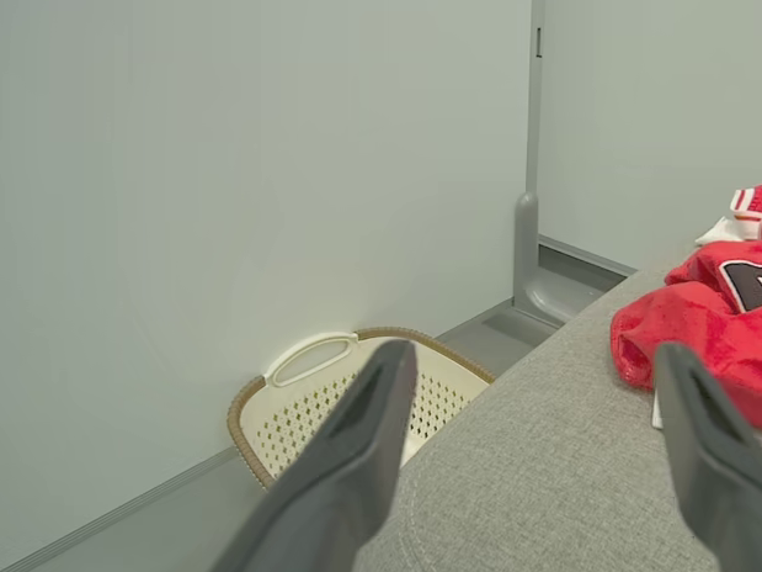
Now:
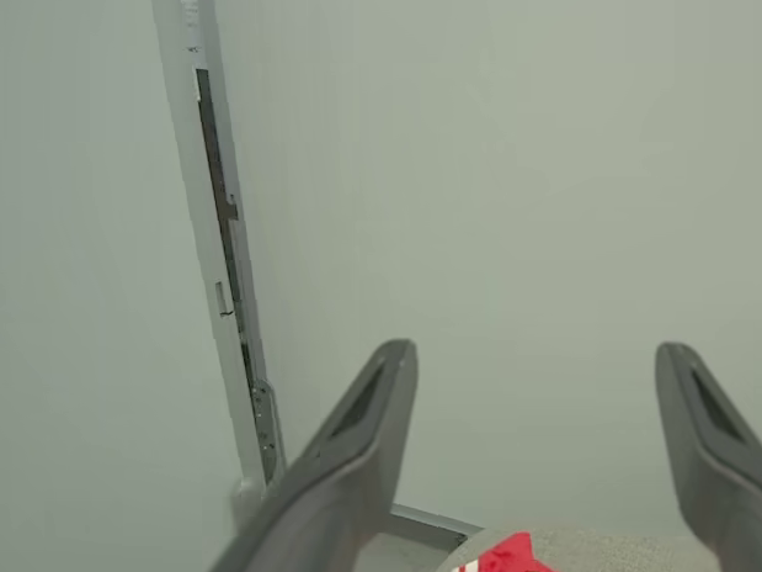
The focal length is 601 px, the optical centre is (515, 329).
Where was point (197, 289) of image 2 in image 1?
[516, 24]
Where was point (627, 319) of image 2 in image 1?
out of view
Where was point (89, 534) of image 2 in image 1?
[434, 196]
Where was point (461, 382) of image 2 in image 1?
[688, 148]
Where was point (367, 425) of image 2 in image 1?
on the gripper
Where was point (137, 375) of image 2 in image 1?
[475, 83]
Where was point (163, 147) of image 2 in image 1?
out of view
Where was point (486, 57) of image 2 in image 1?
out of view
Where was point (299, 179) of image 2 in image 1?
out of view
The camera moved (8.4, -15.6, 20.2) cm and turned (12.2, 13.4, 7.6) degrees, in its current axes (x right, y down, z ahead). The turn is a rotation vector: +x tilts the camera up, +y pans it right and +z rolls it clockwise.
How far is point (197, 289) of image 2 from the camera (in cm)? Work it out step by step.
Same point in image 1: (516, 24)
Lens distortion: small
Without the rotation = (516, 24) rotated by (-12.2, -13.4, -7.6) degrees = (348, 176)
Parallax in x = 348 - 197 = 151 px
Pixels from centre = 348 - 515 = -167 px
Depth = (focal length * move right - pixels from centre * move ahead) / parallax = (601 * 8.4 - (-167) * 20.2) / 151 = (5048.4 - (-3373.4)) / 151 = 8421.8 / 151 = 55.8 cm
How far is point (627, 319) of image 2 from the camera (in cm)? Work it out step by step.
Same point in image 1: out of view, so can't triangulate
Estimated depth ≈ 65.3 cm
